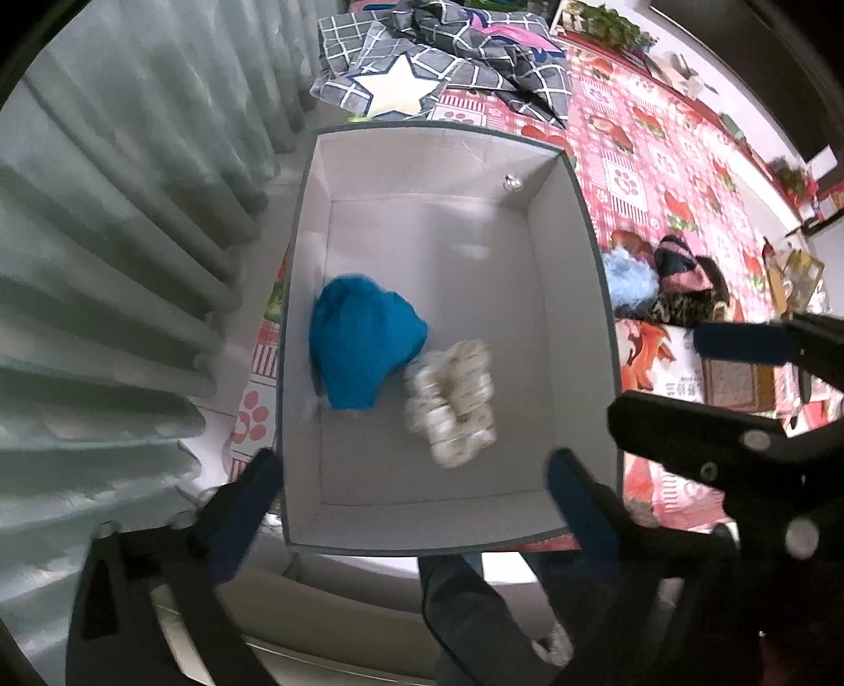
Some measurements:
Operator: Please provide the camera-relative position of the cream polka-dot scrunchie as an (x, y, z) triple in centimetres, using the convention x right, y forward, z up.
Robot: (2.9, 22.5, -3.3)
